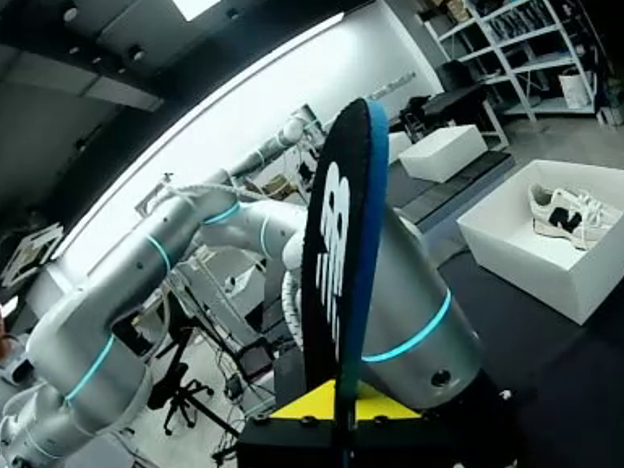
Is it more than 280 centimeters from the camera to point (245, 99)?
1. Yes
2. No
1. Yes
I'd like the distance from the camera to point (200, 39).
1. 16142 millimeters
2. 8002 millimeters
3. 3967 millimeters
3. 3967 millimeters
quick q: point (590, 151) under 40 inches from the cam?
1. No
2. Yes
1. No
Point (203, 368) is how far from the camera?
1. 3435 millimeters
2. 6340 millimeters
1. 3435 millimeters
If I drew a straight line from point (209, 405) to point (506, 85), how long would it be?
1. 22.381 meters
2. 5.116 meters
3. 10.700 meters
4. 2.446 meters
2. 5.116 meters
